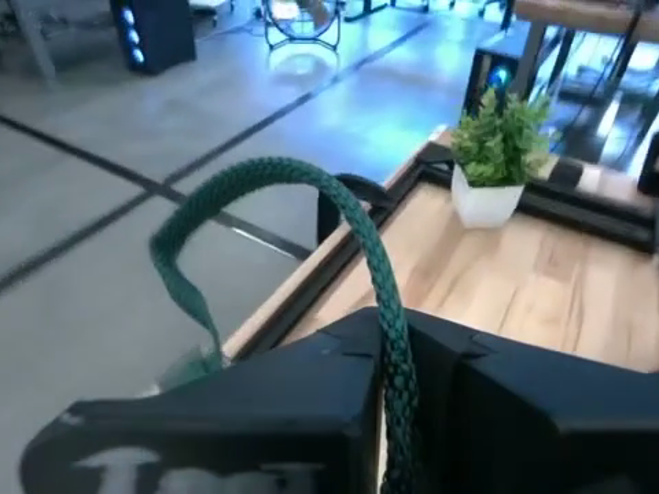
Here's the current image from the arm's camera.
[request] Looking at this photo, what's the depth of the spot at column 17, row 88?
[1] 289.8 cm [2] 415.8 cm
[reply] [1] 289.8 cm
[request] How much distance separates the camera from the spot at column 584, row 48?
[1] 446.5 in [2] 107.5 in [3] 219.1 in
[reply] [2] 107.5 in
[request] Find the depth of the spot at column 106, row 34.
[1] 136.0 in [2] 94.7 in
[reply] [1] 136.0 in
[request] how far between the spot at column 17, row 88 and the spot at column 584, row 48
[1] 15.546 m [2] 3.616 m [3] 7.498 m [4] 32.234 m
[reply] [2] 3.616 m
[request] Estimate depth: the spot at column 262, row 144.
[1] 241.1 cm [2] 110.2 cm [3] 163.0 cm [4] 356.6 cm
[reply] [1] 241.1 cm
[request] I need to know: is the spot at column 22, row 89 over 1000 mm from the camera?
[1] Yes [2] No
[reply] [1] Yes
